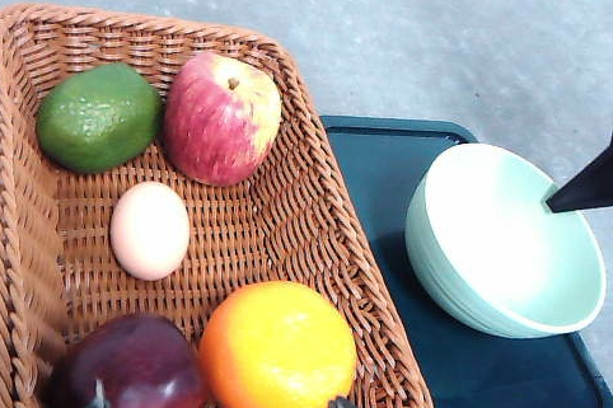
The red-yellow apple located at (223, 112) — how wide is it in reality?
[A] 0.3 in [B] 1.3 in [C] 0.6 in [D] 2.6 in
[D]
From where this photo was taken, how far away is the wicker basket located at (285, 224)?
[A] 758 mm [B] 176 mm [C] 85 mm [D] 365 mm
[D]
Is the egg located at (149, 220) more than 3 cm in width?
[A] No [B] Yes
[B]
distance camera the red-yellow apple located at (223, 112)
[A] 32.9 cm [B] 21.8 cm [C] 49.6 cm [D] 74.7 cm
[A]
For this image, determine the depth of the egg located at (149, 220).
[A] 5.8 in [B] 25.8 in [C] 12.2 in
[C]
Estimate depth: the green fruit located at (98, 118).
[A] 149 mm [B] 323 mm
[B]
